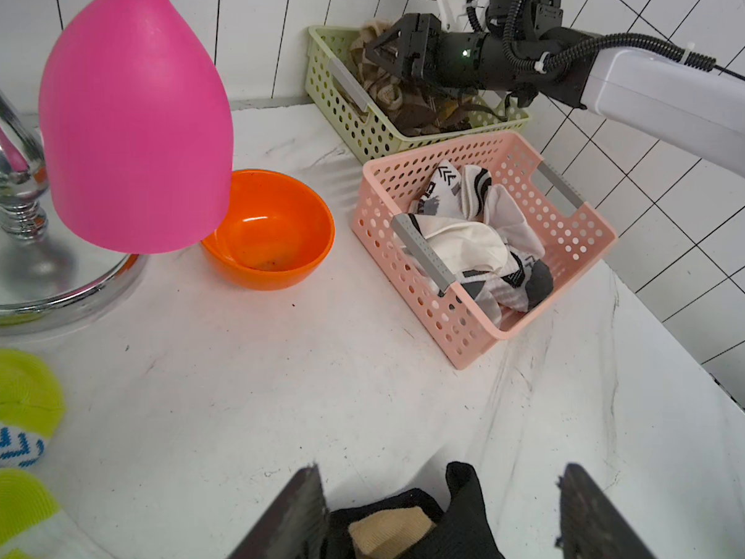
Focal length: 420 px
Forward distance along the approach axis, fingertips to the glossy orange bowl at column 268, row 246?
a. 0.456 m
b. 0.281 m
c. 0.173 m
b. 0.281 m
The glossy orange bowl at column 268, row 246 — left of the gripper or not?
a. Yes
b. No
a. Yes
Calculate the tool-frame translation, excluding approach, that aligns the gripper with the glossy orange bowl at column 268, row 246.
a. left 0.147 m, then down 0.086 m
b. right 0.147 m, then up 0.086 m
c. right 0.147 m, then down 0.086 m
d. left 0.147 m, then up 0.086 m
a. left 0.147 m, then down 0.086 m
